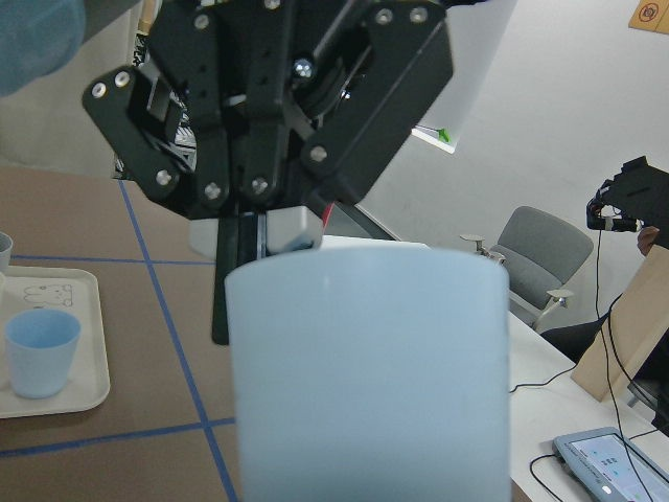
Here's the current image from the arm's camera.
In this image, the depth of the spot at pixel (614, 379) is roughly 117.7 centimeters.
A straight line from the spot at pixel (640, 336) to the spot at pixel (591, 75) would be 192.4 centimeters long.
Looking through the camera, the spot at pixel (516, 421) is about 101.5 centimeters away.
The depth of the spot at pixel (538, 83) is 281.0 centimeters.
